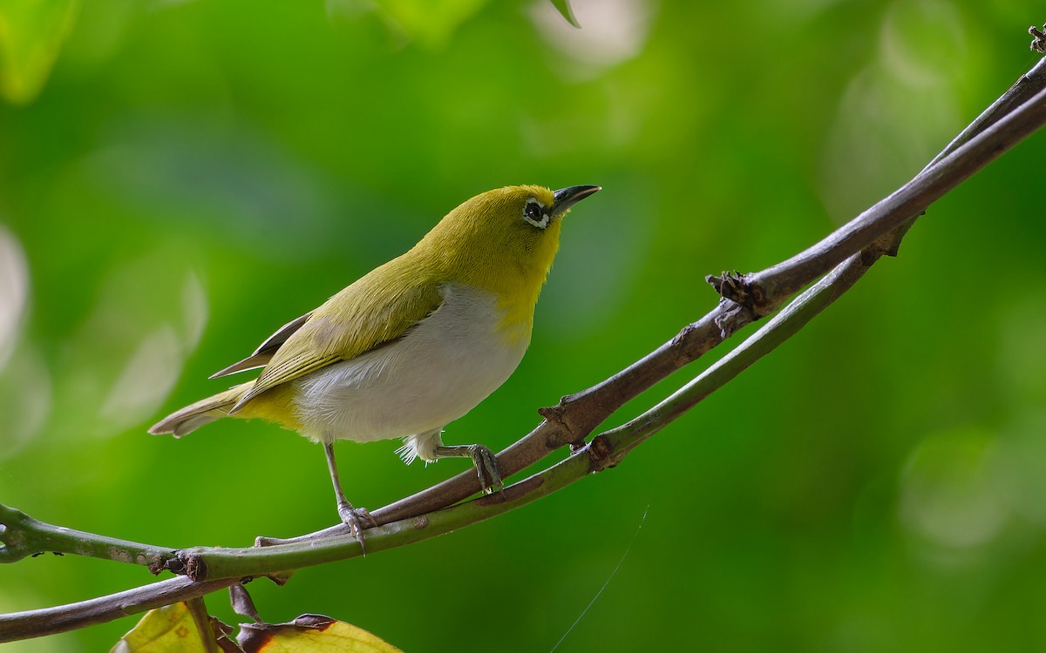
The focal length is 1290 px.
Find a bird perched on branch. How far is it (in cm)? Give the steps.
Position in the image: (407, 339)
Edge pixels: (150, 430), (598, 189)
Span in pixels = sqrt((598 - 150)^2 + (430 - 189)^2) = 509 px
Physical span: about 10.0 cm
Depth = focal length * physical span / span in pixels = 1290 * 10.0 / 509 = 25.3 cm
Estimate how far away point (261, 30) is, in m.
0.33
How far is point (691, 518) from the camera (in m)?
0.28
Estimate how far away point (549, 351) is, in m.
0.30
